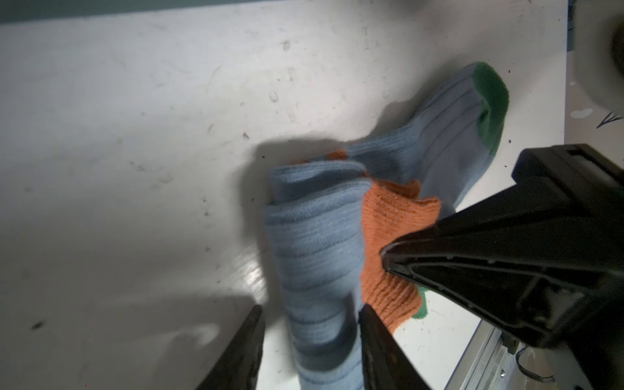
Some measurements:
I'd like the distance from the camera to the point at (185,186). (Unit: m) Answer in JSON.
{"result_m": 0.07}
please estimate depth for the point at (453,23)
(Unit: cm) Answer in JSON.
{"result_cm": 16}
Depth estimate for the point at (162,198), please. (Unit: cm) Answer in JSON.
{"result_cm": 7}
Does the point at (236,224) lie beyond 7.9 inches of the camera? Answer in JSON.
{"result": false}
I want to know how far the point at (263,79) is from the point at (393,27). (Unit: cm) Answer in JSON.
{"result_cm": 9}
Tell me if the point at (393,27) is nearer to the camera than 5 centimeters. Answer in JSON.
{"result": false}
